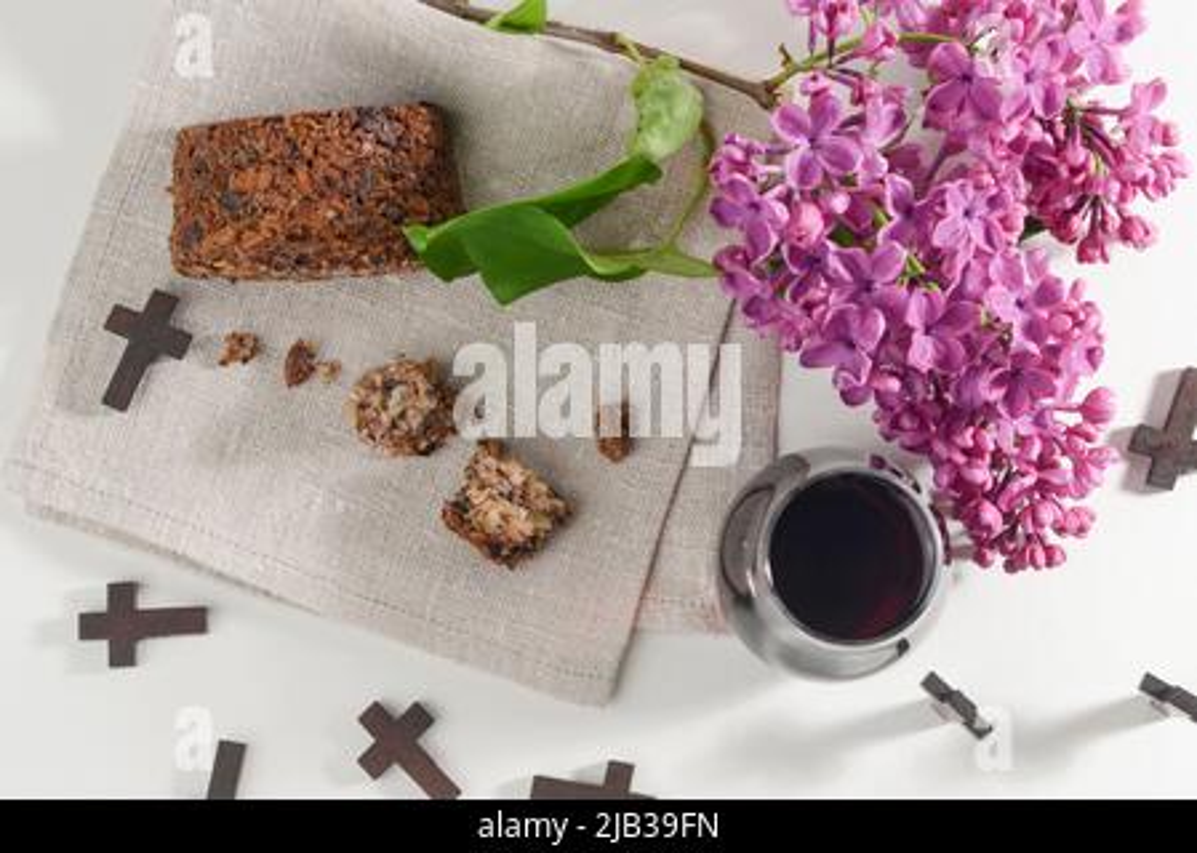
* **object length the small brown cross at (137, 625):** 1.5 inches
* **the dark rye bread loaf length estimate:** 3.2 inches
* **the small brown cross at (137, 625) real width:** 1.0 inches
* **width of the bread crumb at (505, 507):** 1.1 inches
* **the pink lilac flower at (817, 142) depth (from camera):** 19.9 inches
